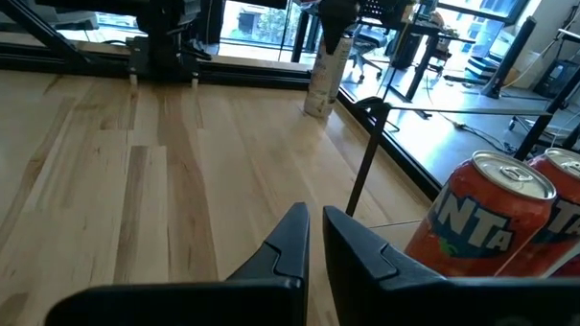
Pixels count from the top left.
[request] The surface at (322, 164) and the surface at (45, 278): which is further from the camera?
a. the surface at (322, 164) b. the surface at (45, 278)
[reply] a
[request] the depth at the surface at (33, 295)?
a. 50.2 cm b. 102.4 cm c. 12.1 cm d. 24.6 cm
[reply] d
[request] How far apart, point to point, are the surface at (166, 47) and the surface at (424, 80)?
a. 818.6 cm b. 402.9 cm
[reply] b
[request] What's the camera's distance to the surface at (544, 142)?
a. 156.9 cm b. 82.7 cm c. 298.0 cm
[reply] c
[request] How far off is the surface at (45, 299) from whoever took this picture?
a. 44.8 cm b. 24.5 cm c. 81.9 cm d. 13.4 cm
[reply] b
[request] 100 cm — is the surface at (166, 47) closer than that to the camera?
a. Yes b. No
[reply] a
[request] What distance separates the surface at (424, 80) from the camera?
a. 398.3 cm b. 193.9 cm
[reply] a
